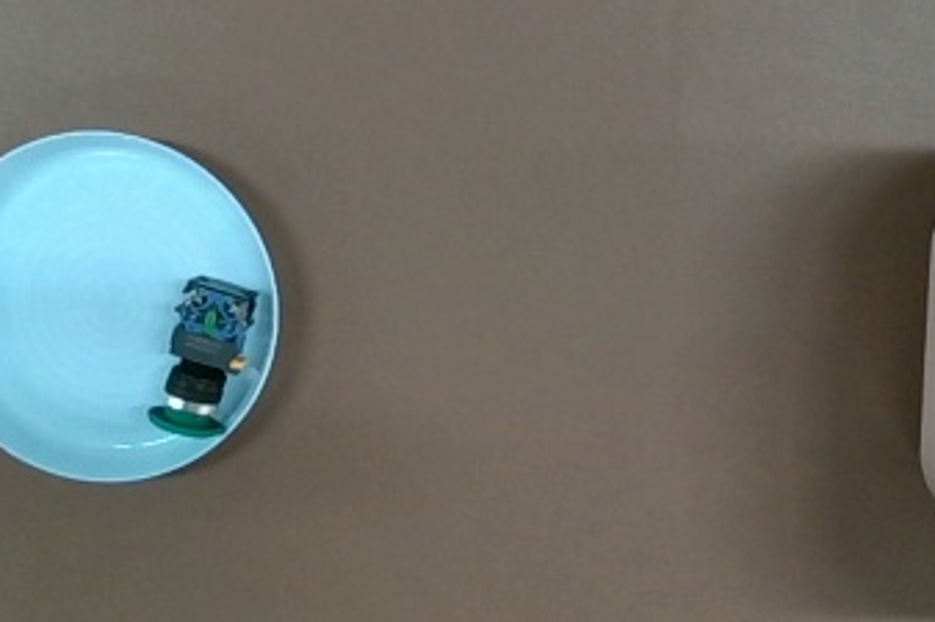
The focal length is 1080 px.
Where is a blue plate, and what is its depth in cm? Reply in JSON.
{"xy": [67, 250], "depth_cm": 56.5}
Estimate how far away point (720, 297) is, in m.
0.569
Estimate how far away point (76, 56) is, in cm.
55.9
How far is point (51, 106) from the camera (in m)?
0.562
